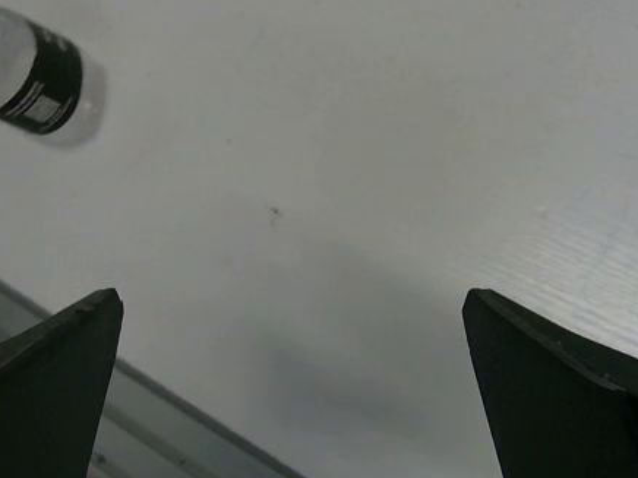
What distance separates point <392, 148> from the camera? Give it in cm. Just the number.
30.5
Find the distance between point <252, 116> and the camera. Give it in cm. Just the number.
33.2
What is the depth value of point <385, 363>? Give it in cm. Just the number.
29.1
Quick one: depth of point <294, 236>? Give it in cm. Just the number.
31.4
